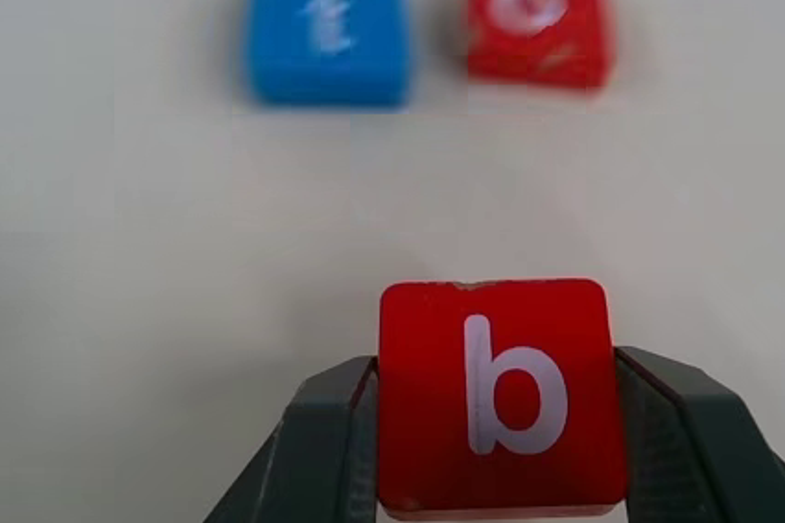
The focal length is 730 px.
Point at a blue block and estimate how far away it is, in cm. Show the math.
Pixel: (330, 35)
Edge pixels: (249, 34), (408, 38)
Size in the image = √((408 − 249)² + (38 − 34)²) = 159 px
Physical size ≈ 3.3 cm
Depth = focal length × physical size ÷ size in the image = 730 × 3.3 ÷ 159 = 15.2 cm
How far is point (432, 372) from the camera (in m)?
0.097
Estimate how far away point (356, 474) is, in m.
0.072
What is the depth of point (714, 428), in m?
0.072
